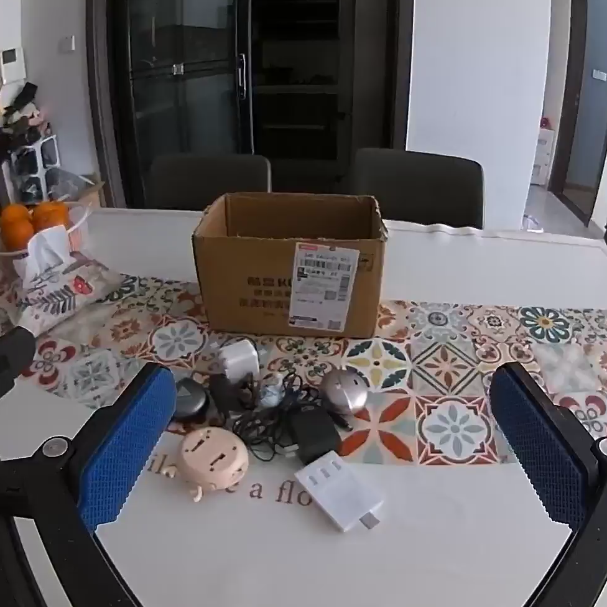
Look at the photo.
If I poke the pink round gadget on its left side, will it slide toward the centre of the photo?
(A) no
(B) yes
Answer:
B
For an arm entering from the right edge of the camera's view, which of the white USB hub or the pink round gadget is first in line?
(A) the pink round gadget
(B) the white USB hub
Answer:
B
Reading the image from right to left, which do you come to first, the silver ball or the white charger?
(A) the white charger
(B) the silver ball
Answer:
B
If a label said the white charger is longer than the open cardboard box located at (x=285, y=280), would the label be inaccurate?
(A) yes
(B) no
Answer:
A
